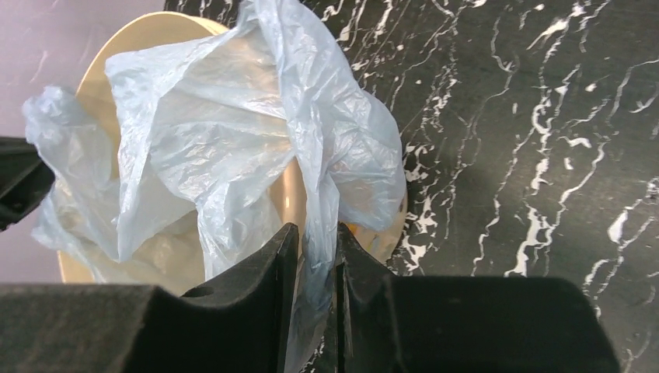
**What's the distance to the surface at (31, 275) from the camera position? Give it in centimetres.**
Approximately 69.1 centimetres.

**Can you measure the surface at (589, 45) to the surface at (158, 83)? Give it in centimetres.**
Approximately 34.5 centimetres.

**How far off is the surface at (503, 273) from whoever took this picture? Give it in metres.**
0.321 metres.

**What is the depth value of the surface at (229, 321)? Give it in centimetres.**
5.5 centimetres, roughly.

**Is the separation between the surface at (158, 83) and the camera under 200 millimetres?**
Yes.

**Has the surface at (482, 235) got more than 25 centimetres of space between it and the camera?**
Yes.

